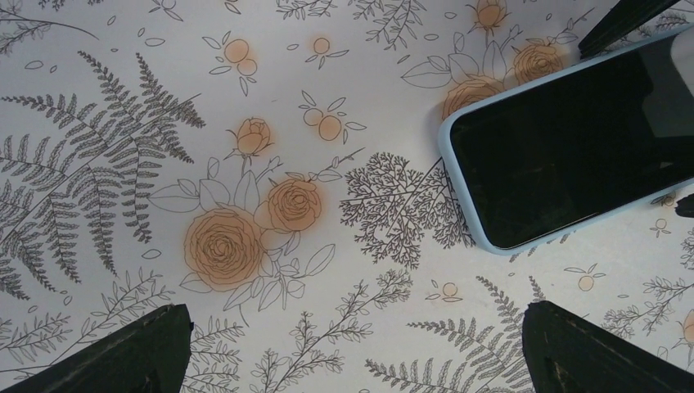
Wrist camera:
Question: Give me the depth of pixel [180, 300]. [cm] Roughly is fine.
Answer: About 18 centimetres.

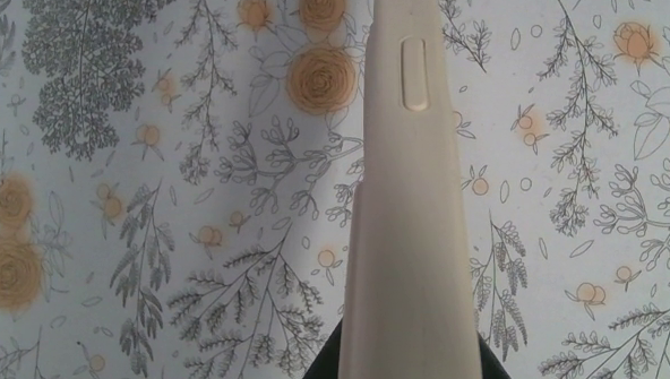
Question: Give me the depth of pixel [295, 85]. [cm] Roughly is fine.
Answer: About 27 centimetres.

